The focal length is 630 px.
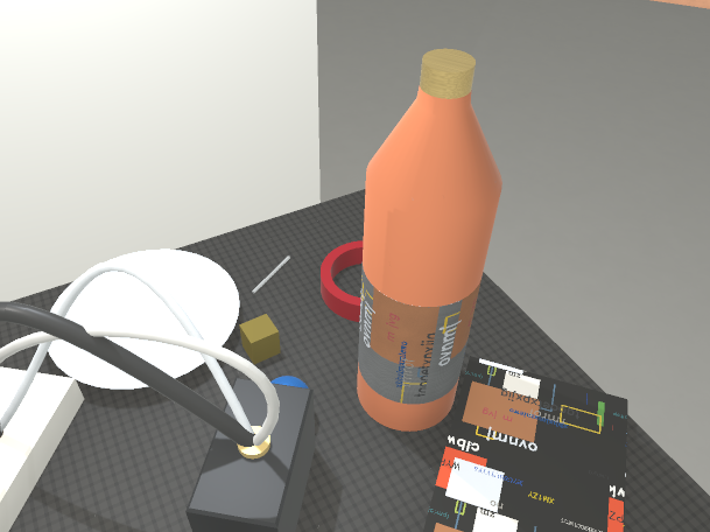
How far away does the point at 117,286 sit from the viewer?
2.097 ft

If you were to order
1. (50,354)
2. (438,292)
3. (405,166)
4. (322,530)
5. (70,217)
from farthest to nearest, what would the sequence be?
(70,217) → (50,354) → (322,530) → (438,292) → (405,166)

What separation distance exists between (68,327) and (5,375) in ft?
0.68

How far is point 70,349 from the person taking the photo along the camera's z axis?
57.2cm

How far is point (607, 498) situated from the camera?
1.561ft

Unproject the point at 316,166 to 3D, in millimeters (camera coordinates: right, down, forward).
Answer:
(-63, -164, 1028)

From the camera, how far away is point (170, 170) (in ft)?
2.95

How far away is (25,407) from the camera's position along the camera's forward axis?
1.647 ft

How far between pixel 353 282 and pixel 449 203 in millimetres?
301

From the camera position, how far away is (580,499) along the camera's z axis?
47.5cm

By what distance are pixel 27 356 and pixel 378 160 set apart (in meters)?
0.40

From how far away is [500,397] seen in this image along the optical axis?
541 mm

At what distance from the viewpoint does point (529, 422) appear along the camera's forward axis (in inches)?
20.58

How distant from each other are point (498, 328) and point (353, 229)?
207mm

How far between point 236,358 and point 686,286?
5.187 ft

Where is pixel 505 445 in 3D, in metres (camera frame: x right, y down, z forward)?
(0.122, 0.145, 0.507)

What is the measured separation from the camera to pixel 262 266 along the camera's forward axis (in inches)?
26.70

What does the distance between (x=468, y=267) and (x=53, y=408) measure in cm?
35.0

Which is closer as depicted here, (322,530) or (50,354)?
(322,530)

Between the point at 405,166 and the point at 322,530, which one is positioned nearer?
the point at 405,166

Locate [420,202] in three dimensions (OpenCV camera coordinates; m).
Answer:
(0.039, -0.038, 0.373)

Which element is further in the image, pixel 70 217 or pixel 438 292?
pixel 70 217

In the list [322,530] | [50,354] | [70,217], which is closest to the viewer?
[322,530]
